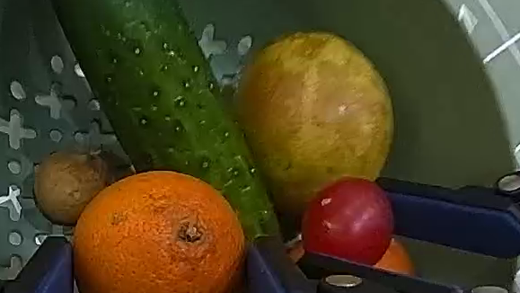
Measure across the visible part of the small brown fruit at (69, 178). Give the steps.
Physical size: about 2.7 cm
Endpoints: (41, 211), (91, 154)
Size in pixels = sqrt((91 - 41)^2 + (211 - 154)^2) = 76 px
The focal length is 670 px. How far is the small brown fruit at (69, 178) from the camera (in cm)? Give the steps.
Distance = focal length * physical size / size in pixels = 670 * 2.7 / 76 = 23.8 cm
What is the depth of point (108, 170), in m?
0.235
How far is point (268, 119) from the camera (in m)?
0.227
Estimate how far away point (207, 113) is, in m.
0.208
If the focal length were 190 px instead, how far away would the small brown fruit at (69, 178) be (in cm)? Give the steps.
Distance = focal length * physical size / size in pixels = 190 * 2.7 / 76 = 6.8 cm
